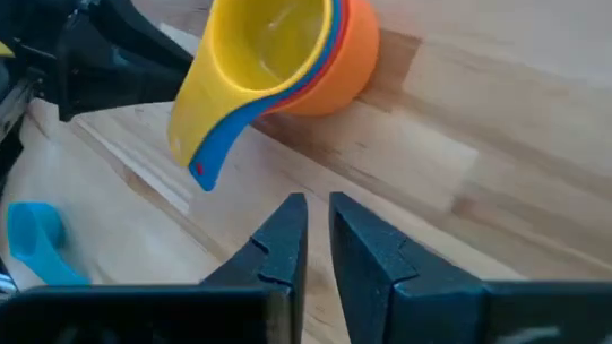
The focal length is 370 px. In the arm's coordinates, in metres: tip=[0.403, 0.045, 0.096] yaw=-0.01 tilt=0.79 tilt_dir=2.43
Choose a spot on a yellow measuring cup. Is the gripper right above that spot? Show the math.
Yellow measuring cup: pixel (270, 17)
Going straight down, the gripper lands at: (426, 199)
Error right in the picture ≈ -0.062 m
Error up in the picture ≈ 0.097 m
Picture right, in the arm's axes = (cos(yaw), sin(yaw)) = (cos(-0.01), sin(-0.01)) = (1.000, -0.010)
Picture up, in the arm's axes = (-sin(yaw), cos(yaw)) = (0.010, 1.000)
Move = error right × picture right + error up × picture up = -0.062 × (1.000, -0.010) + 0.097 × (0.010, 1.000) = (-0.061, 0.098) m
Target = tip + move = (0.403, 0.045) + (-0.061, 0.098) = (0.342, 0.143) m
Length of the move = √((-0.061)² + 0.098²) = 0.115 m
Lined up (within 0.02 m)? 0.115 ≥ 0.02, so no
